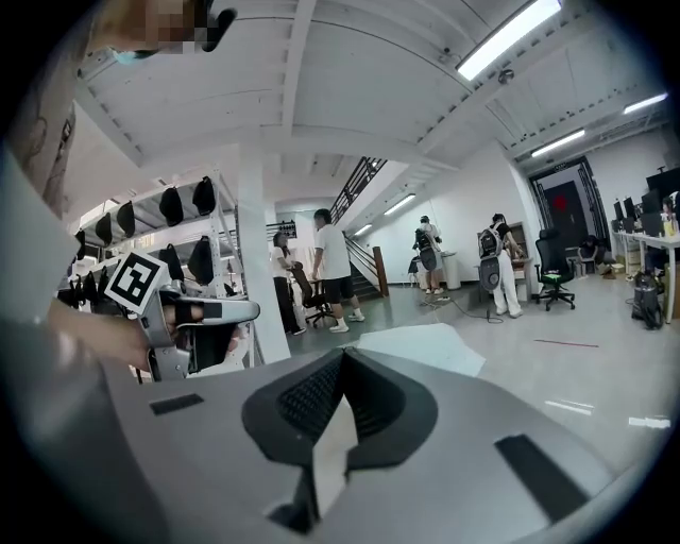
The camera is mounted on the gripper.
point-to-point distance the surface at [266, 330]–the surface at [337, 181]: 857 centimetres
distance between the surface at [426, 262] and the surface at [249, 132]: 349 centimetres
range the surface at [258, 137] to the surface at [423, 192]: 388 centimetres
